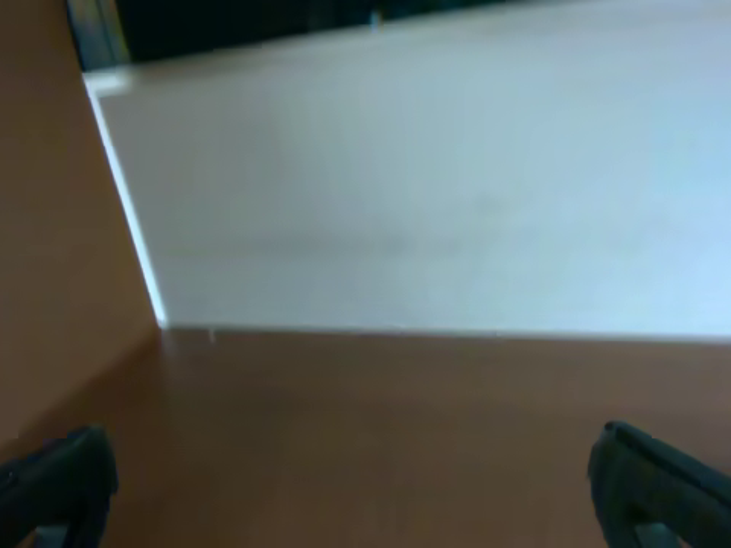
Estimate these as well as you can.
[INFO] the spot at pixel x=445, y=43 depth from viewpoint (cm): 53.2
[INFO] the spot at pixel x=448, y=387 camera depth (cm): 54.8
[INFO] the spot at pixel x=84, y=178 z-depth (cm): 64.8
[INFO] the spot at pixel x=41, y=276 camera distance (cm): 58.5
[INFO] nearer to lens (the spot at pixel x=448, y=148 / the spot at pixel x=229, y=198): spot at pixel x=448, y=148
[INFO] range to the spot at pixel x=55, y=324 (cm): 60.1
